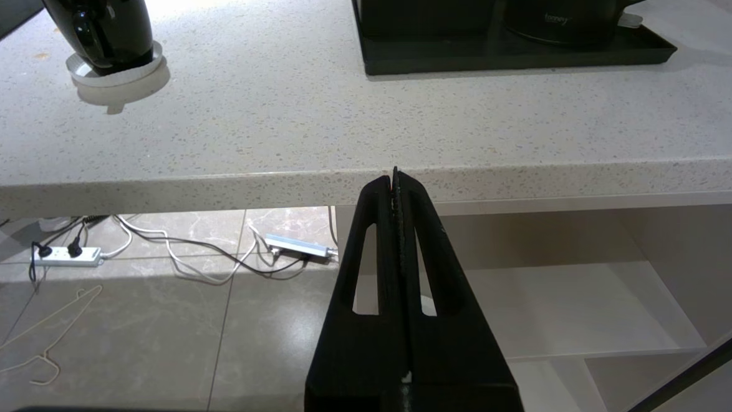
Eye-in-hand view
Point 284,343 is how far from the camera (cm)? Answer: 119.5 cm
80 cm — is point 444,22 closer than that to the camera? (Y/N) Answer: Y
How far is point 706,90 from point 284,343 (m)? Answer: 1.118 m
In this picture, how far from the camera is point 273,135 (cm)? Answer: 35.1 cm
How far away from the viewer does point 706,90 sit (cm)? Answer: 40.8 cm
